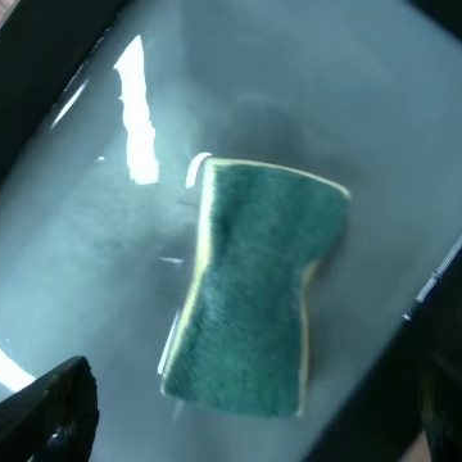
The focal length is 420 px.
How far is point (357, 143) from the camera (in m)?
0.17
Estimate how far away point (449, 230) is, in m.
0.17
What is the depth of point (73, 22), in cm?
14.7
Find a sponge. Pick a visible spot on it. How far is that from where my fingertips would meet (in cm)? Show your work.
Where the fingertips would meet: pixel (254, 379), depth ≈ 9.5 cm
Sponge: pixel (273, 209), depth ≈ 14.3 cm
Forward = object depth - fingertip depth = 14.3 - 9.5 = 4.8 cm
Right of the fingertips ≈ 0.6 cm
Down from the fingertips ≈ -4.1 cm
Distance = √(forward² + right² + down²) = √(4.8² + 0.6² + (-4.1)²) = 6.3 cm
